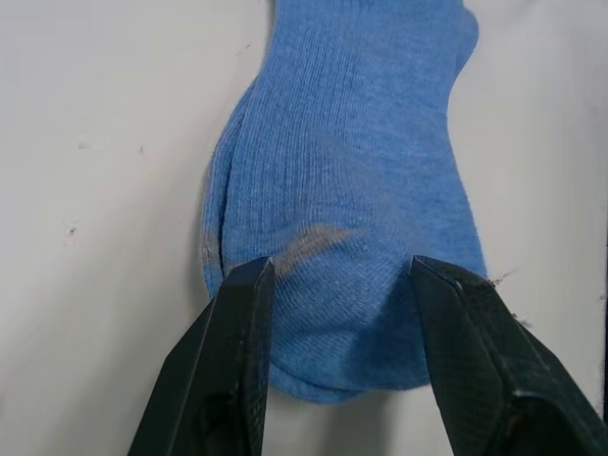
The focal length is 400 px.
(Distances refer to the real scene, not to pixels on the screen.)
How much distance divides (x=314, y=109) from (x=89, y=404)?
3.96 inches

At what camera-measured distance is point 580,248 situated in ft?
0.50

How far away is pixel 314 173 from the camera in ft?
0.36

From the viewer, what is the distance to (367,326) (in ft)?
0.31

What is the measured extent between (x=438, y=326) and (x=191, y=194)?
79 mm

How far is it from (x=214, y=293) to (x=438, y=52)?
0.400 ft

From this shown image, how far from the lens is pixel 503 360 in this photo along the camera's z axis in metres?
0.06

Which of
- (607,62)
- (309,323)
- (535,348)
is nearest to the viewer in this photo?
(535,348)

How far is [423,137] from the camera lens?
13.4 cm

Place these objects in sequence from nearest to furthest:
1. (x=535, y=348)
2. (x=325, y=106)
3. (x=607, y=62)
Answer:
1. (x=535, y=348)
2. (x=325, y=106)
3. (x=607, y=62)

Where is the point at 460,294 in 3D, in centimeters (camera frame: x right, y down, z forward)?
(2.9, 1.2, 7.4)

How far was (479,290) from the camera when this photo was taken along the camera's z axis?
7.5 cm

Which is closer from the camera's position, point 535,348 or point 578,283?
point 535,348

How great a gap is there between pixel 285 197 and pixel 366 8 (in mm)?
95

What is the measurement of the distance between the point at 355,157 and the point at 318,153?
12 millimetres

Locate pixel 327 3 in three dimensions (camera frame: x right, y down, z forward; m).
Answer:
(0.009, -0.088, 0.158)

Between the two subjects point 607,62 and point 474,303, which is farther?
point 607,62

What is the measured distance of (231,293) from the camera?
0.08m

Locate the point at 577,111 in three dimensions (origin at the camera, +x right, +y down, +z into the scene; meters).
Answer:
(0.136, -0.058, 0.198)

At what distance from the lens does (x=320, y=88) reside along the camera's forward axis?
13.2cm

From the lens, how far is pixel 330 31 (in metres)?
0.15

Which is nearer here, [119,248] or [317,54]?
[119,248]
